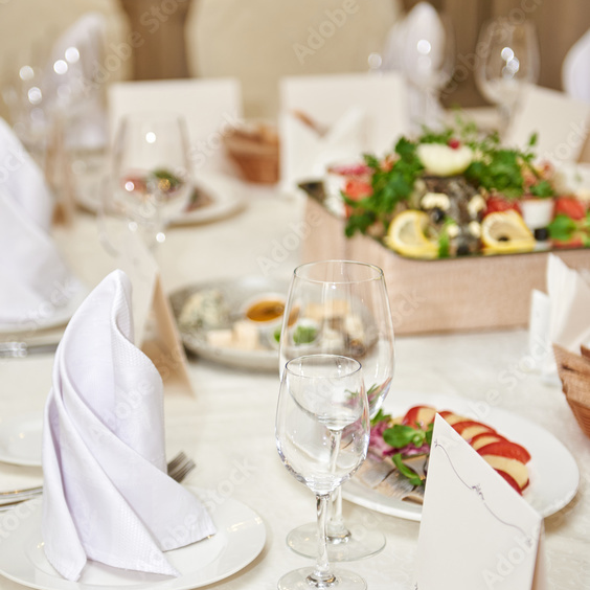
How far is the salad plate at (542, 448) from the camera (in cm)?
98.5
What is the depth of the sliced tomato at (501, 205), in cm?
146.8
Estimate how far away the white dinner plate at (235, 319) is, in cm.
141.9
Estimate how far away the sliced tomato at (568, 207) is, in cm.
150.2
